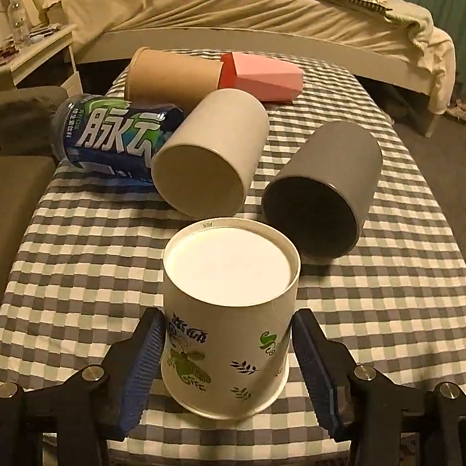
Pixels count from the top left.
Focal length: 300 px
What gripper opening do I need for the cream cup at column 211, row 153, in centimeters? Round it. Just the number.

6

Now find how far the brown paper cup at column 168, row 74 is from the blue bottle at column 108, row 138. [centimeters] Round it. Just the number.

9

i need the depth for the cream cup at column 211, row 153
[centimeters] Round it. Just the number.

18

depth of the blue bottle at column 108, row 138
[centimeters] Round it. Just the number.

21

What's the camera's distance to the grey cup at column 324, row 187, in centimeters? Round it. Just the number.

18

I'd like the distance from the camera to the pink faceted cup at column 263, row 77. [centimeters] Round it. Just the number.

31

